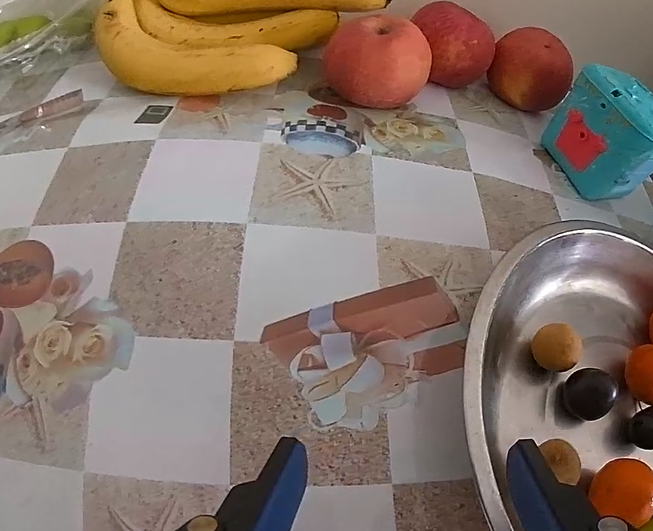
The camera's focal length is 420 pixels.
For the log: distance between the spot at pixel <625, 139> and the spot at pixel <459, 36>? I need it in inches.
5.7 inches
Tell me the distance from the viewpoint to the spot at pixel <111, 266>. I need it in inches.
7.4 inches
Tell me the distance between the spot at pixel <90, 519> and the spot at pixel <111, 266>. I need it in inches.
4.6 inches
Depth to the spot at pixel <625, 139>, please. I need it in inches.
8.5 inches
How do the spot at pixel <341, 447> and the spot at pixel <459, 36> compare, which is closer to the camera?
The spot at pixel <341, 447>
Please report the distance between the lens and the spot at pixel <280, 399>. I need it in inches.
6.5 inches
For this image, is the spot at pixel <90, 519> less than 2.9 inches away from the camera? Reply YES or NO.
NO
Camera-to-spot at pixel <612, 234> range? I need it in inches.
8.1 inches
